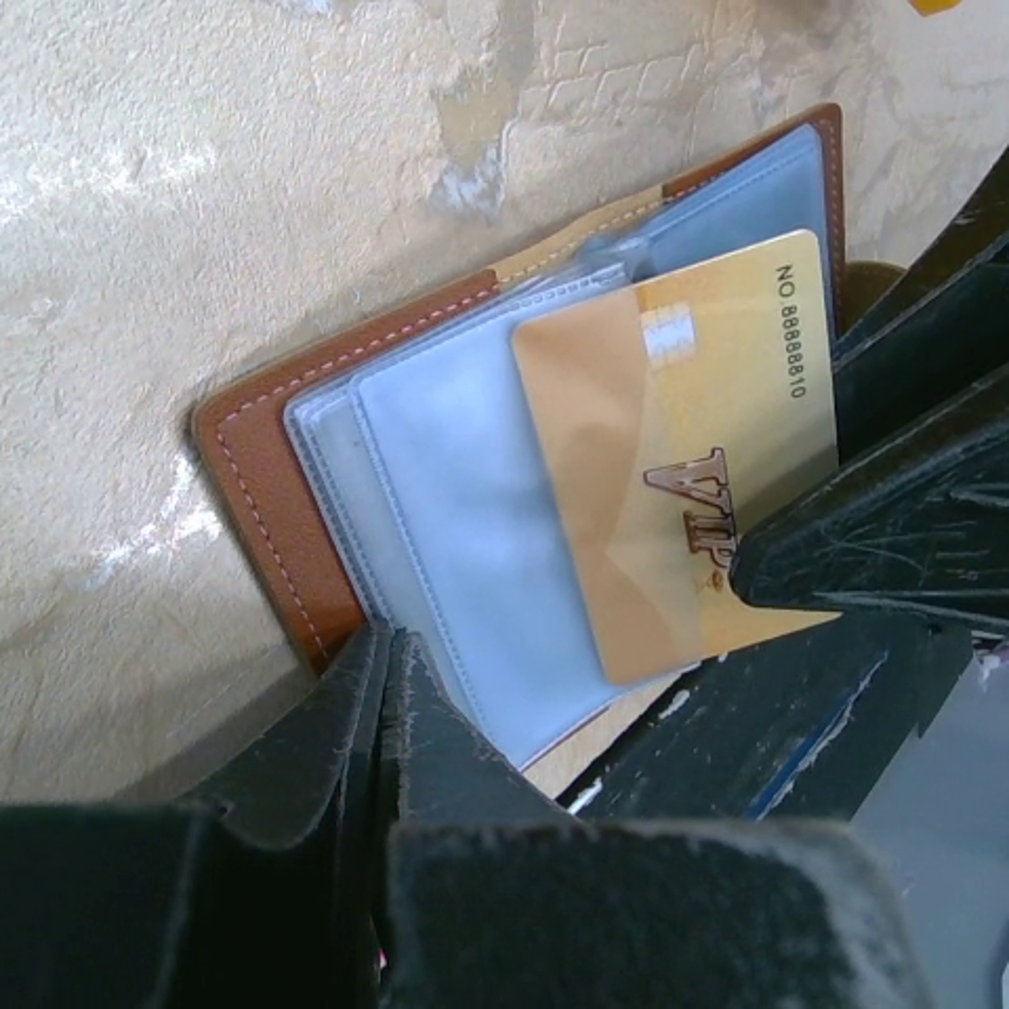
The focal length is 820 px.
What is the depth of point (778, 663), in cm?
26.0
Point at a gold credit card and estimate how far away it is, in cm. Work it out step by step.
Position in the image: (680, 389)
Endpoints: (558, 501), (833, 423)
Size in the image = sqrt((833 - 558)**2 + (501 - 423)**2) = 286 px
True size ~ 5.1 cm
Distance = focal length * true size / size in the image = 820 * 5.1 / 286 = 14.6 cm
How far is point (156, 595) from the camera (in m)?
0.125
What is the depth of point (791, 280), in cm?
13.5
